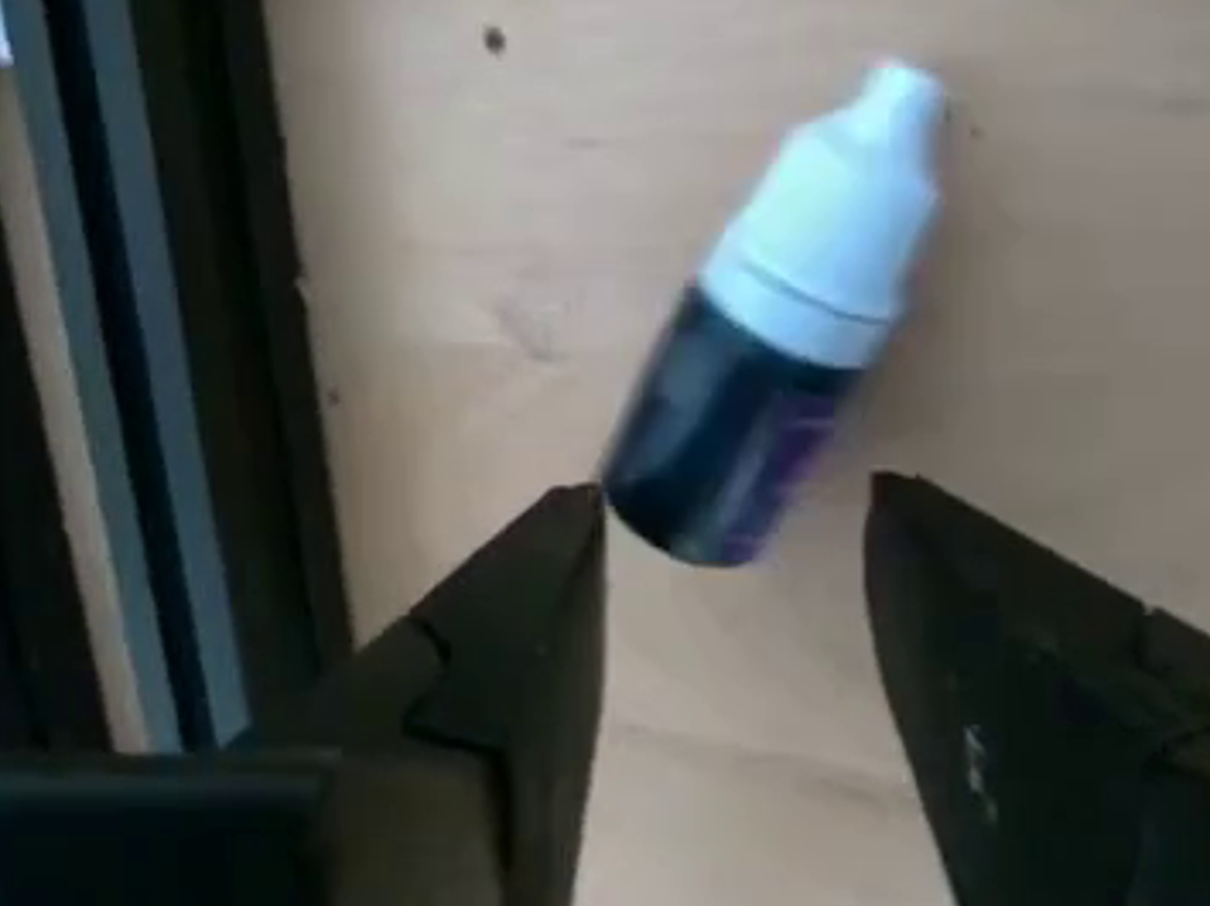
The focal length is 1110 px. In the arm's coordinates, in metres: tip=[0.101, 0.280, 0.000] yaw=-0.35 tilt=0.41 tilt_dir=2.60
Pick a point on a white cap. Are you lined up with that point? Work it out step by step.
White cap: pixel (808, 264)
Spot straight below the gripper: (727, 506)
Offset right in the picture ≈ 0.008 m
Offset up in the picture ≈ 0.026 m
Picture right, in the arm's axes = (cos(yaw), sin(yaw)) = (cos(-0.35), sin(-0.35)) = (0.939, -0.343)
Picture up, in the arm's axes = (-sin(yaw), cos(yaw)) = (0.343, 0.939)
Move = offset right × picture right + offset up × picture up = 0.008 × (0.939, -0.343) + 0.026 × (0.343, 0.939) = (0.016, 0.022) m
New position = tip + move = (0.101, 0.280) + (0.016, 0.022) = (0.117, 0.302) m
Distance to move = √(0.016² + 0.022²) = 0.027 m
Lined up (within 0.02 m)? 0.027 ≥ 0.02, so no
